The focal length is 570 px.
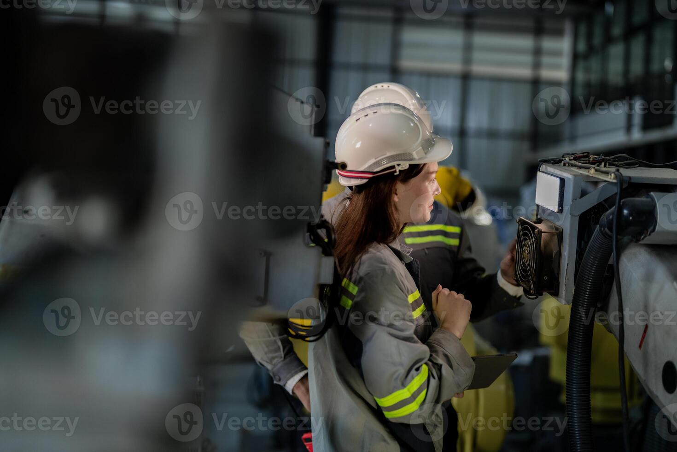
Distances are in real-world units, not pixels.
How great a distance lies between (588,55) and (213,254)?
1309 cm

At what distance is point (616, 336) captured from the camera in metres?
1.47

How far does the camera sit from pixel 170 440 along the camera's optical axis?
4.53 feet

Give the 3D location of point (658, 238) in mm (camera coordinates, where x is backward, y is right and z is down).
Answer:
(-1342, 757, 30)

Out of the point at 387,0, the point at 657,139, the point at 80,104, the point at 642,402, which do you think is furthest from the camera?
the point at 387,0

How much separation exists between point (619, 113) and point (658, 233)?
10628 mm

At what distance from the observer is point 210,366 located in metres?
1.41

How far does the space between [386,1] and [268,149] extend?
39.7 ft

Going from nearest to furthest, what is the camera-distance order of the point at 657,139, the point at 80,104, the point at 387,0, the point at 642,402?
the point at 80,104, the point at 642,402, the point at 657,139, the point at 387,0

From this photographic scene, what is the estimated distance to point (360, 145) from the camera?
1607mm

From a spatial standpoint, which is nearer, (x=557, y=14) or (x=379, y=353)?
(x=379, y=353)

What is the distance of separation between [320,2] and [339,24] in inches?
38.6

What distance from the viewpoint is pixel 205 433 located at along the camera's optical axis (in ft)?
6.47

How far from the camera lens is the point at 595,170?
5.05 ft

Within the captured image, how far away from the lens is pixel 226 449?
340cm

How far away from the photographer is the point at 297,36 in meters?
11.6

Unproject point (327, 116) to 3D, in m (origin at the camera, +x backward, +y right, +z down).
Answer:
(-12.44, -0.25, -2.39)

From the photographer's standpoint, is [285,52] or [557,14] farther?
[557,14]

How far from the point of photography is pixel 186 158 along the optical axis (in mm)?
1320

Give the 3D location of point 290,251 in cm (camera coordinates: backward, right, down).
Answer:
(-144, -12, 6)

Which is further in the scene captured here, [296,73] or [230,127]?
[296,73]

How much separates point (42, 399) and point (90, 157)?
0.58m

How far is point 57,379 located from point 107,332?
15 centimetres
